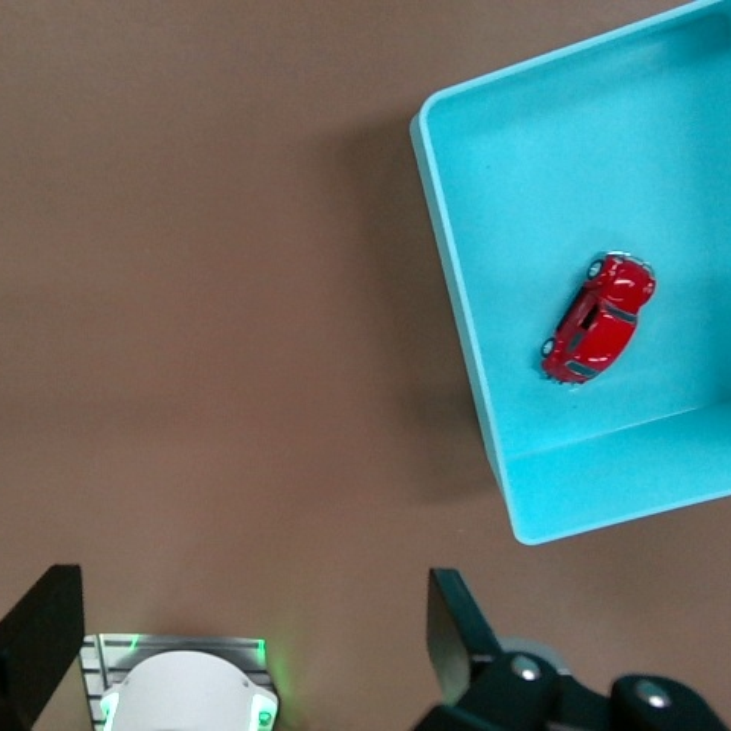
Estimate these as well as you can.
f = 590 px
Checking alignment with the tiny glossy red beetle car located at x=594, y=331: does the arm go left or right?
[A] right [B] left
[A] right
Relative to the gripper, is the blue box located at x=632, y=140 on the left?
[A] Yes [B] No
[B] No
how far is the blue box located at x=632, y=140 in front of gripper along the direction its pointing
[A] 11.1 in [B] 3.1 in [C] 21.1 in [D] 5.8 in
[A] 11.1 in
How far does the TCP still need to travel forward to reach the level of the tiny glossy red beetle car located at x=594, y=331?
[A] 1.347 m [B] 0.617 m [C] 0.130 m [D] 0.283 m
[D] 0.283 m
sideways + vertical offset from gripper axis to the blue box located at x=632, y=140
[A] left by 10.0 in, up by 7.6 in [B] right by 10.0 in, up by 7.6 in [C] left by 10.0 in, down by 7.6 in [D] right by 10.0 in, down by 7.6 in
[B] right by 10.0 in, up by 7.6 in
